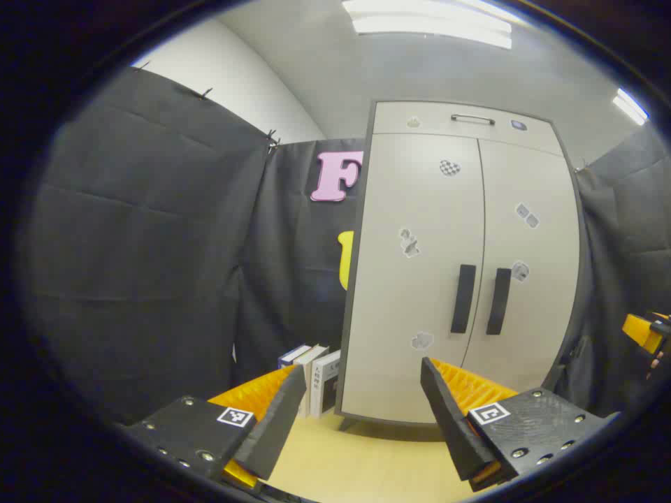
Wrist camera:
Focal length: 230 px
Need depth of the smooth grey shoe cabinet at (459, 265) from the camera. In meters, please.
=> roughly 0.385 meters
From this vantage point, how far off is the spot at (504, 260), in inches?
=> roughly 13.6 inches
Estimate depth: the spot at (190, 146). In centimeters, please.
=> roughly 76.5 centimeters
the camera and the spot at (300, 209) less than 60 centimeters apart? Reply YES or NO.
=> NO
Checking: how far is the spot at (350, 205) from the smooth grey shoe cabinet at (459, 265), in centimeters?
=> roughly 71.6 centimeters
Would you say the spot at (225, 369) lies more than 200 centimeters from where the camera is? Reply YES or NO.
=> NO
